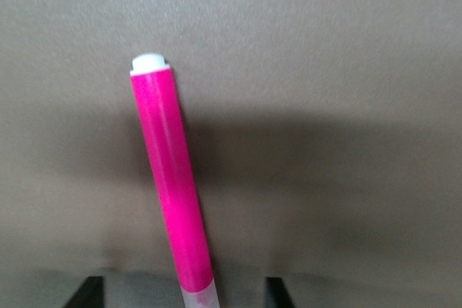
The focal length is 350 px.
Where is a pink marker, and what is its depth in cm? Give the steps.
Pixel: (172, 193)
Endpoints: (162, 209), (199, 201)
Apparent span = √((199 − 162)² + (209 − 201)²) = 38 px
Physical span ≈ 1.6 cm
Distance = focal length × physical span / apparent span = 350 × 1.6 / 38 = 14.7 cm
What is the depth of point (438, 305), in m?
0.168
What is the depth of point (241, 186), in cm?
15.0
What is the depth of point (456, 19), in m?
0.127
